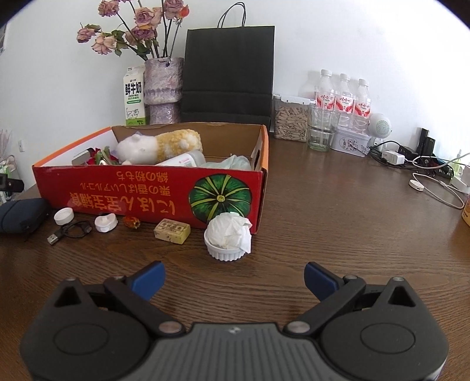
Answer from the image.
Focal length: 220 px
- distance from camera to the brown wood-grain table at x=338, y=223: 25.1 cm
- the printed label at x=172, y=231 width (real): 2.3 cm
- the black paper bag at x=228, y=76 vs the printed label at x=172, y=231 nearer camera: the printed label
